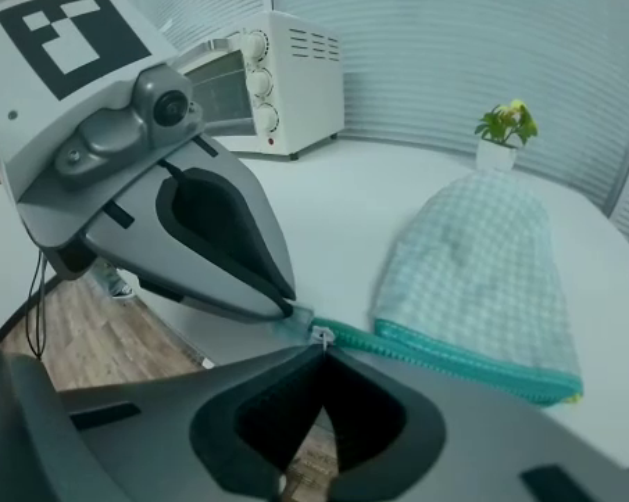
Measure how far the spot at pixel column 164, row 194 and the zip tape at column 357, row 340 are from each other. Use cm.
About 12 centimeters, straight-line.
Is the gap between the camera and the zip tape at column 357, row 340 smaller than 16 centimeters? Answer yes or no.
yes
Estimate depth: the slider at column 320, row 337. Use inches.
It's 5 inches away.
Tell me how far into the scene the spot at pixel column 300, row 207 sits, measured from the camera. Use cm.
Looks like 25 centimeters.
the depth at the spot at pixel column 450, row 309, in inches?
Somewhere near 4 inches.
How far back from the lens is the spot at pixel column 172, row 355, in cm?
The camera is 99 centimeters from the spot at pixel column 172, row 355.
